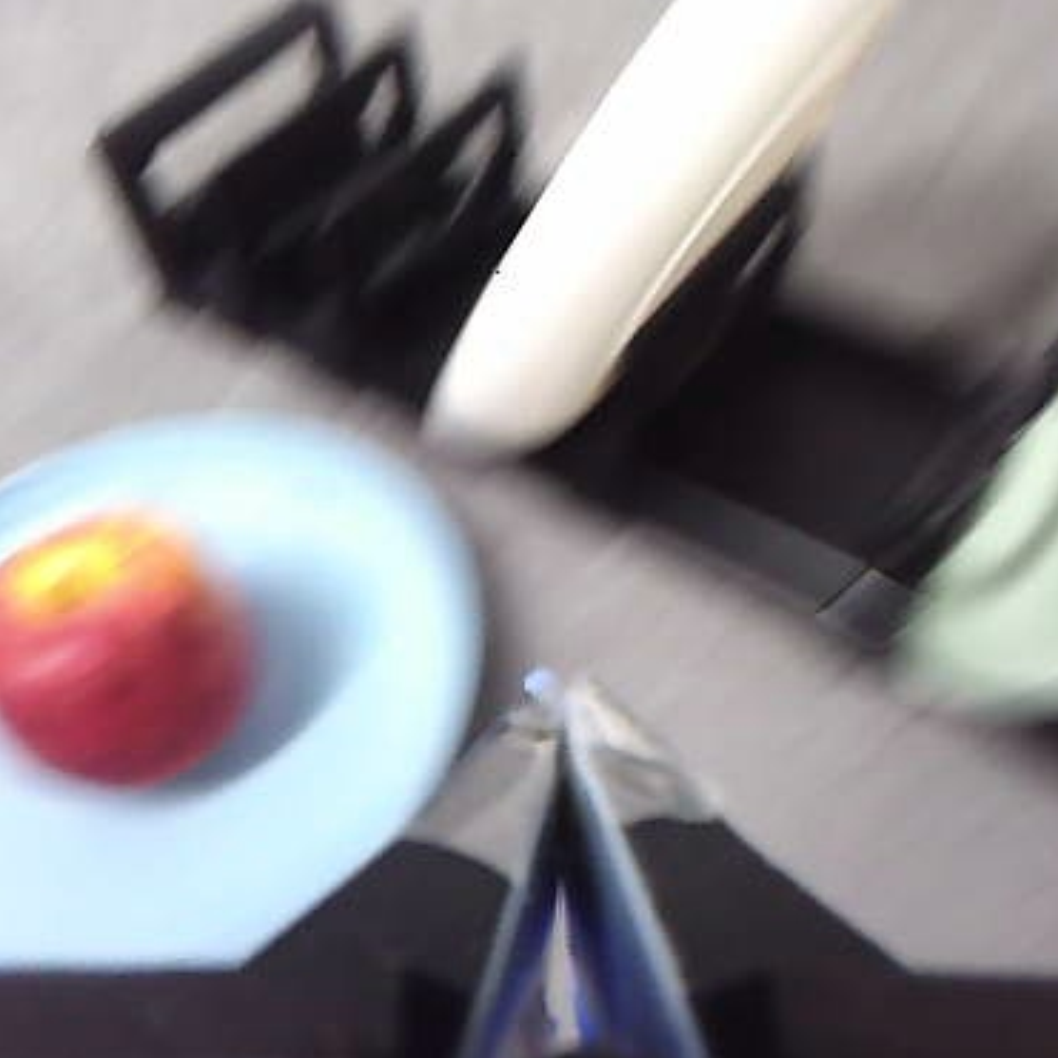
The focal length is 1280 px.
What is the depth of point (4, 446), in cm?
46.9
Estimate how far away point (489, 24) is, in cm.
62.2
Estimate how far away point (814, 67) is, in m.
0.313
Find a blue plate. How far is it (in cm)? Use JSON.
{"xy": [329, 651], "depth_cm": 39.4}
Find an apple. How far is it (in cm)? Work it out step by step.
Pixel: (106, 643)
Endpoints: (21, 548), (200, 756)
Size in pixels = √((200 - 21)² + (756 - 548)²) = 274 px
Physical size ≈ 7.4 cm
Distance from the camera = focal length × physical size / size in pixels = 1280 × 7.4 / 274 = 34.6 cm
